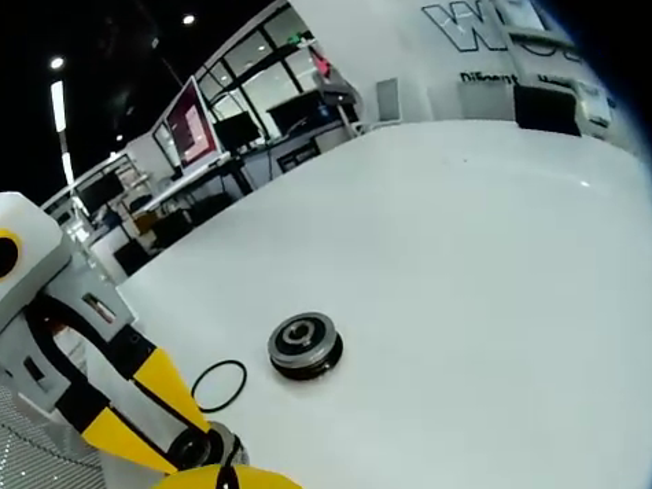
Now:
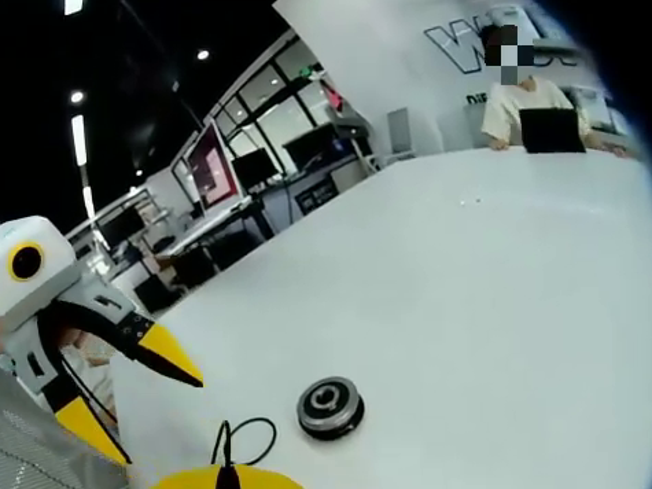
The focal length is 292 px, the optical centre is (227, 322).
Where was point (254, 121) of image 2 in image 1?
[239, 86]
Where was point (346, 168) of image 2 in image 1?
[331, 133]
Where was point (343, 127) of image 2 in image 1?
[330, 93]
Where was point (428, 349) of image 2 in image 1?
[411, 290]
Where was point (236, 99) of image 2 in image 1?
[221, 64]
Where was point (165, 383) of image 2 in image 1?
hidden
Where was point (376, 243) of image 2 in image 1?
[356, 195]
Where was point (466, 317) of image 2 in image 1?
[450, 262]
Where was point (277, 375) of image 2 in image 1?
[249, 318]
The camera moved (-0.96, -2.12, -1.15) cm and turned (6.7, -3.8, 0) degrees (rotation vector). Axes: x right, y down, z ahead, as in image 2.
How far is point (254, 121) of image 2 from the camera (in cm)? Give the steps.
Same point in image 1: (239, 86)
Lens distortion: too large to triangulate
Estimated depth ~ 270.6 cm
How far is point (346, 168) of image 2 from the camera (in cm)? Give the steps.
Same point in image 1: (331, 133)
Lens distortion: too large to triangulate
Estimated depth ~ 151.0 cm
